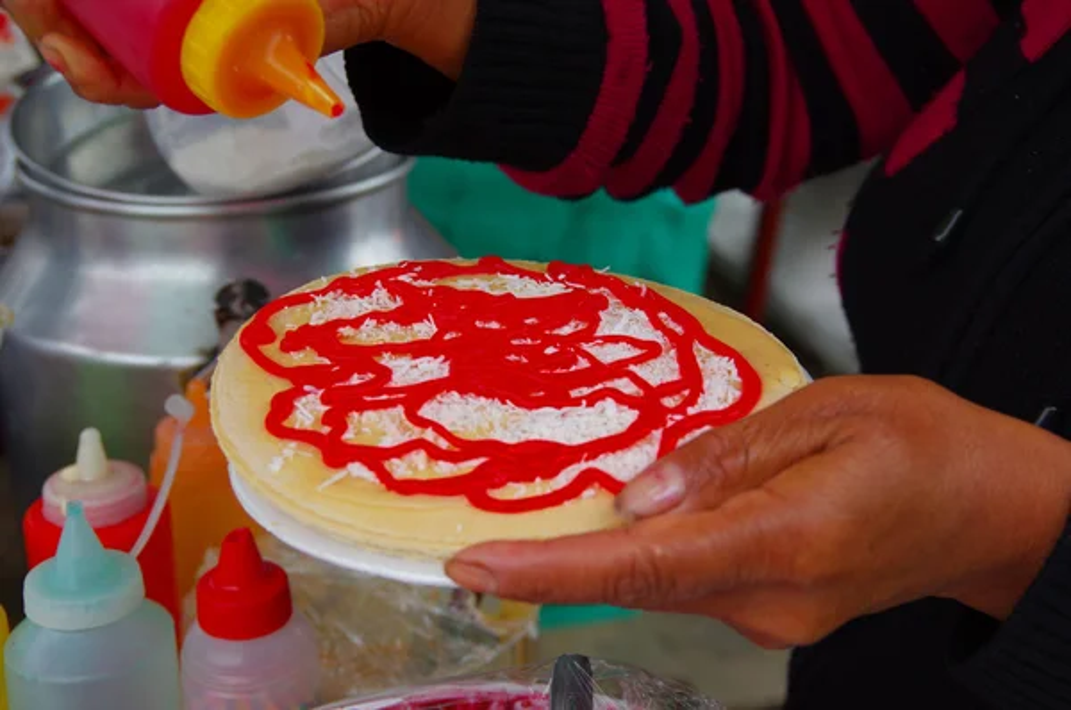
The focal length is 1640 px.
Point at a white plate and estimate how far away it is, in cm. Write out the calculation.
Position in the image: (338, 546)
Edge pixels: (241, 503), (809, 380)
Size in pixels = √((809 - 241)² + (503 - 380)²) = 581 px
Real size ≈ 18.8 cm
Depth = focal length × real size / size in pixels = 1640 × 18.8 / 581 = 53.1 cm
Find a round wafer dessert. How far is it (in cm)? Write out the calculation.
Position in the image: (481, 396)
Edge pixels: (213, 423), (797, 364)
Size in pixels = √((797 - 213)² + (423 - 364)²) = 587 px
Real size ≈ 20.7 cm
Depth = focal length × real size / size in pixels = 1640 × 20.7 / 587 = 57.8 cm
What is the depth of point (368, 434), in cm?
56.3
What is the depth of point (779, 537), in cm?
50.7
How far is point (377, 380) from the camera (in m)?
0.58
